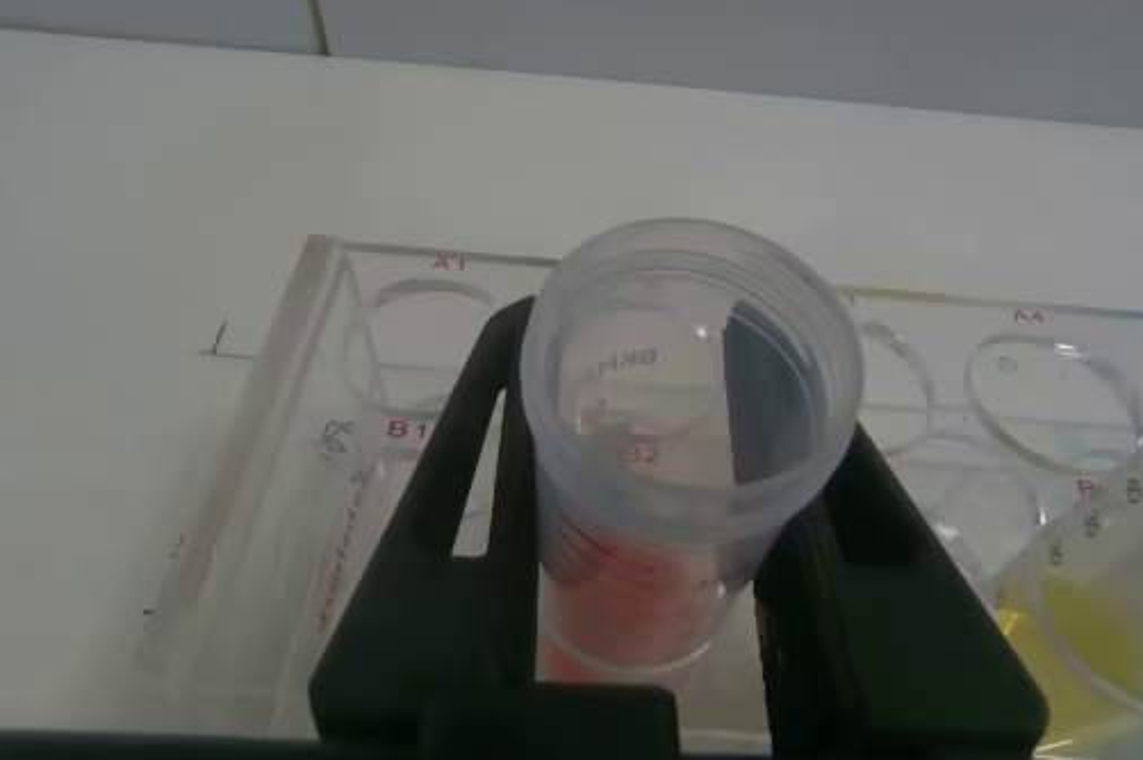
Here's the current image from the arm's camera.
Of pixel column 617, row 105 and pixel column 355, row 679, pixel column 355, row 679 is higher.
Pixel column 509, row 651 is 9.5 centimetres above the tabletop.
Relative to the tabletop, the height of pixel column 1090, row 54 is 3.0 centimetres.
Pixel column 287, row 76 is 0.0 centimetres above the tabletop.
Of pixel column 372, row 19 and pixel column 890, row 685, pixel column 890, row 685 is higher.
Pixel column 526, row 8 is 2.7 centimetres above the tabletop.
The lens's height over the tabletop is 17.2 centimetres.
